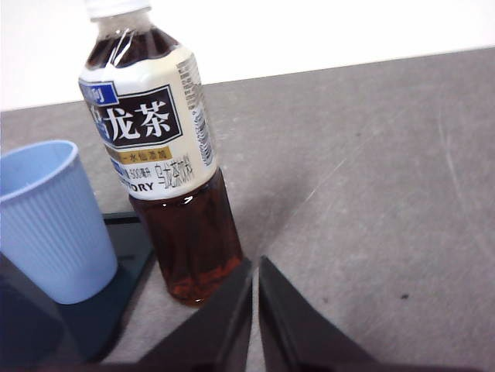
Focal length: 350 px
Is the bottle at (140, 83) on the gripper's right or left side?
The bottle at (140, 83)? left.
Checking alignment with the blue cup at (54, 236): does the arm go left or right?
I'm going with left.
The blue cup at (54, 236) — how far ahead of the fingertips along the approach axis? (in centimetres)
11 centimetres along the approach axis.
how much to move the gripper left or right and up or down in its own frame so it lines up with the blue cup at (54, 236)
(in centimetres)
It's 14 centimetres to the left and 5 centimetres down in the gripper's frame.
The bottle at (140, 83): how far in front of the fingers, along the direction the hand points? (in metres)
Approximately 0.07 metres.
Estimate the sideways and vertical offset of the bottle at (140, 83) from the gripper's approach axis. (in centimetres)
The sideways and vertical offset from the gripper's axis to the bottle at (140, 83) is 5 centimetres to the left and 6 centimetres up.
